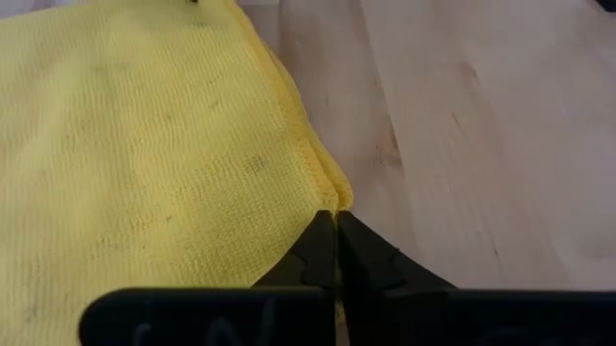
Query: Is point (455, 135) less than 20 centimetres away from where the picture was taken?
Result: Yep
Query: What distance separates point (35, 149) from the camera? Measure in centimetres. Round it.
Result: About 12 centimetres
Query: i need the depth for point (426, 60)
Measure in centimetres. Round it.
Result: About 14 centimetres
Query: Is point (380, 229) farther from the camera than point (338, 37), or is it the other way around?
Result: Point (338, 37)
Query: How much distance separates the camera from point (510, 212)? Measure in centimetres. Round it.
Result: About 11 centimetres
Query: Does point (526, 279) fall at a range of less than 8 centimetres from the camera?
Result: Nope
